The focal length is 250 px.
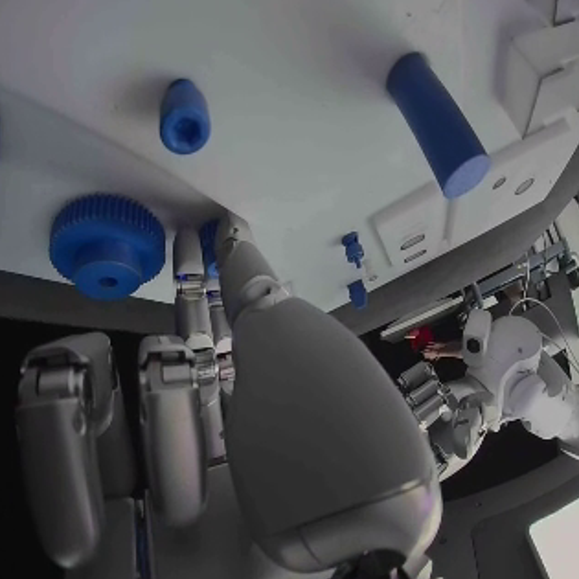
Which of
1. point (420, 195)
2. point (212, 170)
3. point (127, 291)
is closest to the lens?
point (212, 170)

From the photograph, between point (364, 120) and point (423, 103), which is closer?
point (423, 103)

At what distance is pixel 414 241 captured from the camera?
0.207 metres

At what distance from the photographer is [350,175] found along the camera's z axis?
11.3 cm

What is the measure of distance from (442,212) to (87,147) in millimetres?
231

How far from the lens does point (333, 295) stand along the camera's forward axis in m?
0.298

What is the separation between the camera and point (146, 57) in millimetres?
46

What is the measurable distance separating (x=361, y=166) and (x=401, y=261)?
156mm

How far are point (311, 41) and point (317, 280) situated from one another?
19.2cm

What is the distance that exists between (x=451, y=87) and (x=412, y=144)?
3.2cm

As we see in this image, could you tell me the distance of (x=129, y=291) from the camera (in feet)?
0.375

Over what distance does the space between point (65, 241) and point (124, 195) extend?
0.106 feet

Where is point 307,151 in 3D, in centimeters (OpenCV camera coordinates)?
(0.8, -4.3, 9.2)

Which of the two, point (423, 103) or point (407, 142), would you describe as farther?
point (407, 142)

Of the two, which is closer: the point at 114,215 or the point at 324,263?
the point at 114,215

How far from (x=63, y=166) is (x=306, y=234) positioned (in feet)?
0.454

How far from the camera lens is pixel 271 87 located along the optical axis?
0.066 meters

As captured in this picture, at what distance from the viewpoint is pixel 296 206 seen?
126 mm

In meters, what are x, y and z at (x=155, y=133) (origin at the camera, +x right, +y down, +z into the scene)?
(-0.040, -0.039, 0.064)

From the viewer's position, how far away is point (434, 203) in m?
0.164

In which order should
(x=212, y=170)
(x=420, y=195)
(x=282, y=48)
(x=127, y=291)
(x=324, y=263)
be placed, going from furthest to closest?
(x=324, y=263), (x=420, y=195), (x=127, y=291), (x=212, y=170), (x=282, y=48)

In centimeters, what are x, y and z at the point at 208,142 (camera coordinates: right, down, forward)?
(-2.6, -4.0, 7.4)

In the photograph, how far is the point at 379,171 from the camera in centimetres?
12.7
